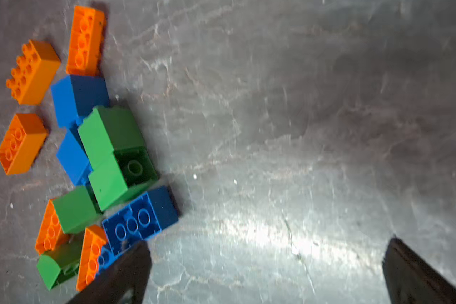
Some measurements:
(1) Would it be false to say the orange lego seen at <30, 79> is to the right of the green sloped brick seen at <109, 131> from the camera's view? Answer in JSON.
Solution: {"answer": "yes"}
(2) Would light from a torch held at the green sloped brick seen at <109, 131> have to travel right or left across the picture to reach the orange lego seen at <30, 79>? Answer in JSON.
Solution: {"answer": "left"}
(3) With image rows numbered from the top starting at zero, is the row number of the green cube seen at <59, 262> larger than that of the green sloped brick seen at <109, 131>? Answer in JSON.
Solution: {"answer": "yes"}
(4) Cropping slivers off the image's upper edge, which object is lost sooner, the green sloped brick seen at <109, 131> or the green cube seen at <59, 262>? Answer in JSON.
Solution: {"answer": "the green sloped brick"}
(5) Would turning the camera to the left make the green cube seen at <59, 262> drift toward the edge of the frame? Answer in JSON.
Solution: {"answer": "no"}
